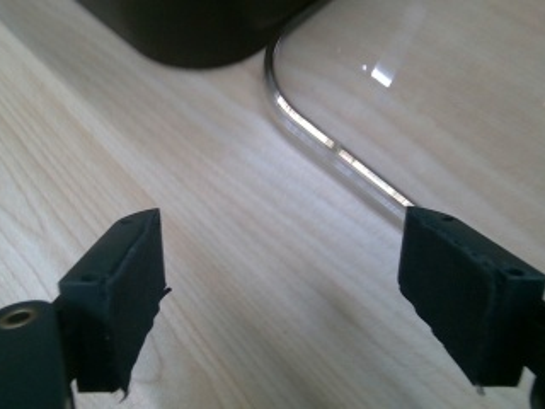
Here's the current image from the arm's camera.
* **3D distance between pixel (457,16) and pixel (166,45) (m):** 0.142
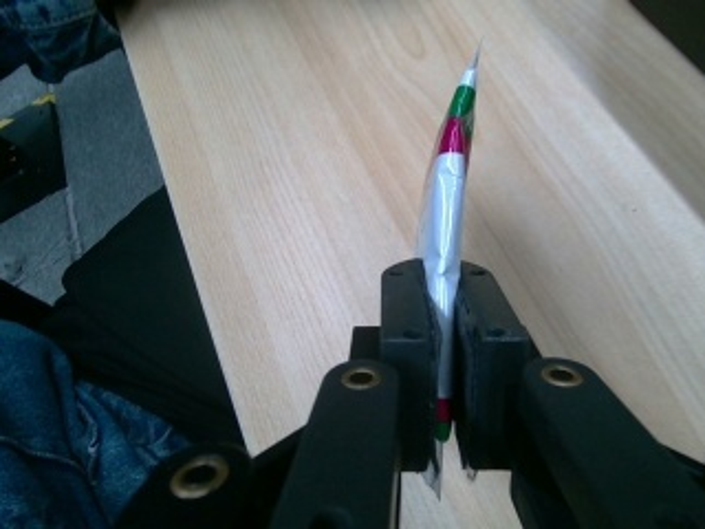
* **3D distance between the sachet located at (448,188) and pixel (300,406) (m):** 0.104
